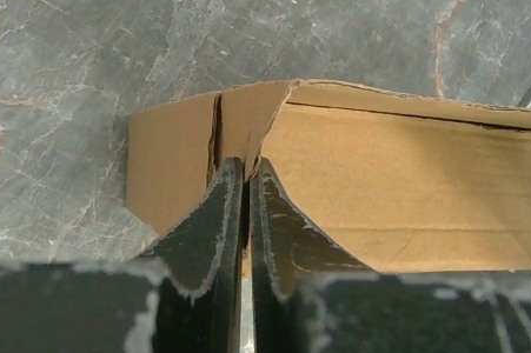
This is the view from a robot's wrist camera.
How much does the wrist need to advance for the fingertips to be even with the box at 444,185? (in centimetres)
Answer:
Around 2.1 cm forward.
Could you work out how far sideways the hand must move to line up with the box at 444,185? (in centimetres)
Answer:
Probably 7.7 cm right.
